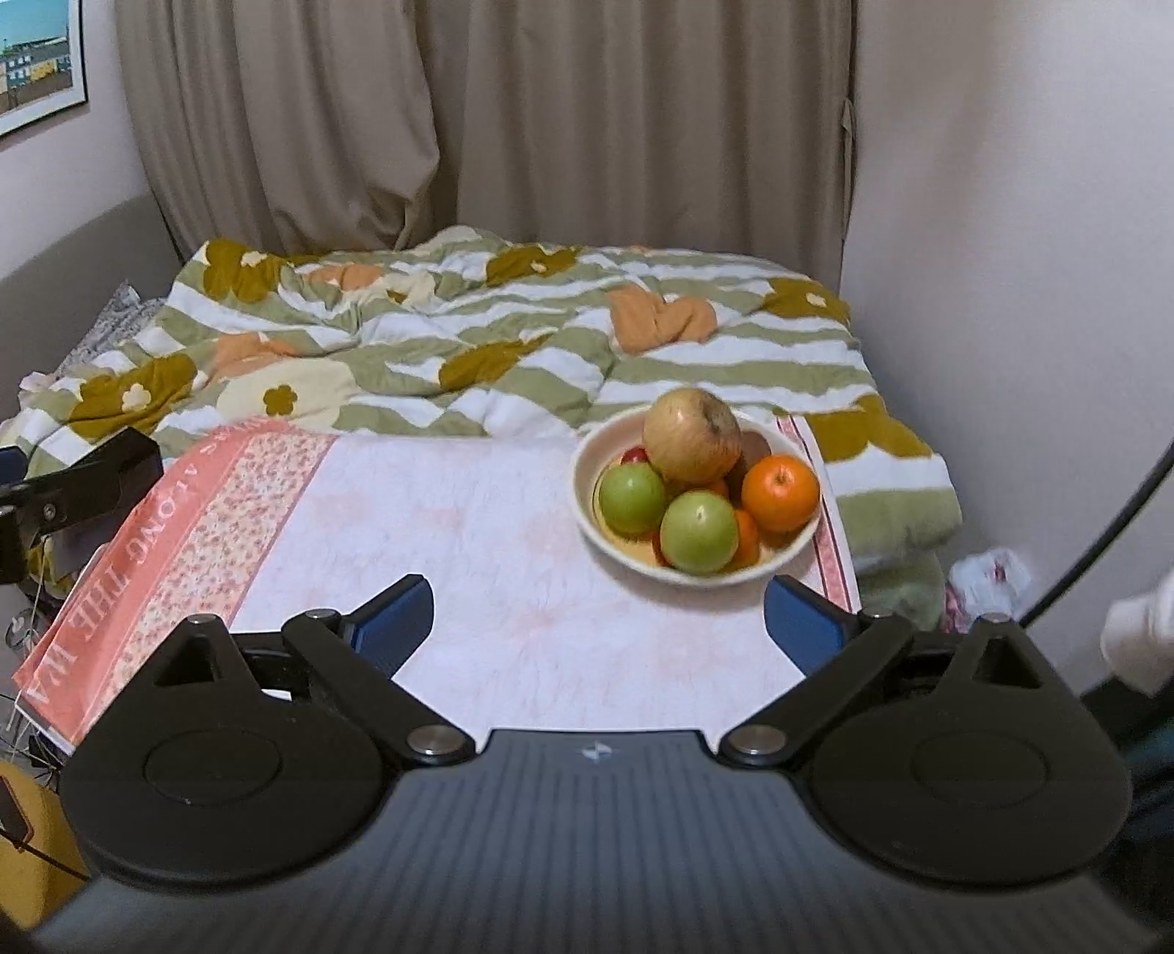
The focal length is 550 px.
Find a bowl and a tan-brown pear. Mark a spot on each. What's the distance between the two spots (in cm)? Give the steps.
Bowl: at (645, 564), depth ~ 35.4 cm
Tan-brown pear: at (691, 437), depth ~ 37.4 cm
Difference across the image ~ 9.1 cm
Depth difference = 37.4 - 35.4 = 2.0 cm
Straight-line distance = sqrt(difference across the image**2 + depth difference**2) = sqrt(9.1**2 + 2.0**2) = 9.3 cm
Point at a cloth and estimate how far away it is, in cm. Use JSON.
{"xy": [471, 527], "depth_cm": 42.7}
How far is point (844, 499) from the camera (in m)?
0.58
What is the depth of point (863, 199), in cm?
111.4
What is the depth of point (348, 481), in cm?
46.7
